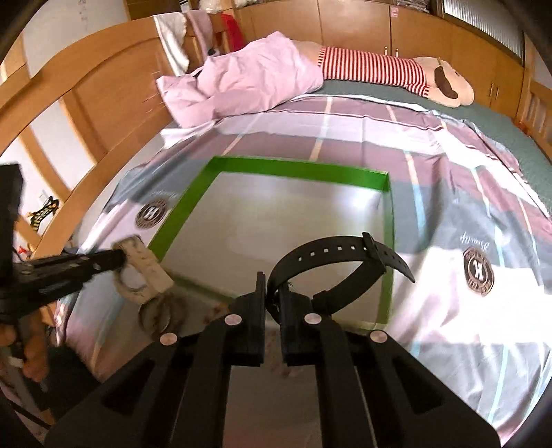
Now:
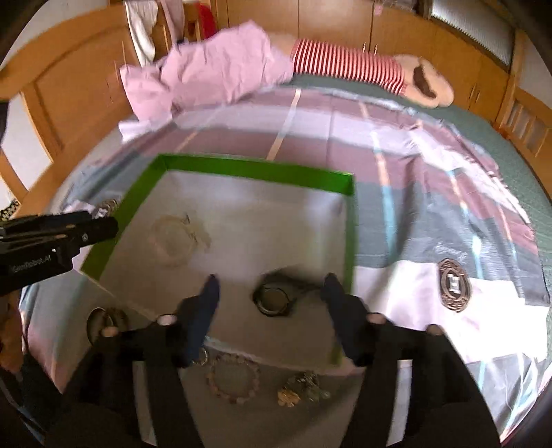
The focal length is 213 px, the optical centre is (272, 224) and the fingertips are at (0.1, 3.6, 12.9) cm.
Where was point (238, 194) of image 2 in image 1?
[286, 192]
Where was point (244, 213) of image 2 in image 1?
[292, 208]
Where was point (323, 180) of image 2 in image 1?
[362, 178]
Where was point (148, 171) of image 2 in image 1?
[203, 172]
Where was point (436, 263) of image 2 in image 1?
[462, 251]
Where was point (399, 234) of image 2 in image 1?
[428, 226]
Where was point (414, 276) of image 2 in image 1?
[443, 261]
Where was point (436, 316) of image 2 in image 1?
[462, 298]
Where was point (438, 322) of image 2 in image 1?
[464, 303]
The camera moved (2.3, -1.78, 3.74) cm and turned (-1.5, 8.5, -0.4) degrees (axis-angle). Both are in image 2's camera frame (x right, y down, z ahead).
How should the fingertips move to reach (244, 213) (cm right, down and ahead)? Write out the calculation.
In image 1: (292, 208)
Lens distortion: too large to triangulate
Depth ≈ 28.8 cm
Right of the camera = (x − centre x) × depth ÷ focal length = (244 − 272) × 28.8 ÷ 213 = -3.8 cm
Down from the camera = (y − centre y) × depth ÷ focal length = (213 − 224) × 28.8 ÷ 213 = -1.5 cm
From the fingertips = (right, down, depth) − fingertips = (-3.8, -1.5, 28.8) − (0.1, 3.6, 12.9) = (-3.9, -5.1, 15.9) cm
Between the fingers? no
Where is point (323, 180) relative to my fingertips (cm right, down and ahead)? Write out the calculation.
In image 1: (362, 178)
Lens distortion: small
Without the rotation = (362, 178) rotated by (1.5, -8.5, 0.4) degrees = (327, 175)
Disparity in y = 175 − 180 = -5 px, too small to triangulate
Depth ≈ 24.6 cm
Right of the camera ≈ 6.0 cm
Down from the camera ≈ -5.3 cm
From the fingertips = (right, down, depth) − fingertips = (6.0, -5.3, 24.6) − (0.1, 3.6, 12.9) = (5.9, -8.9, 11.7) cm
Between the fingers? no
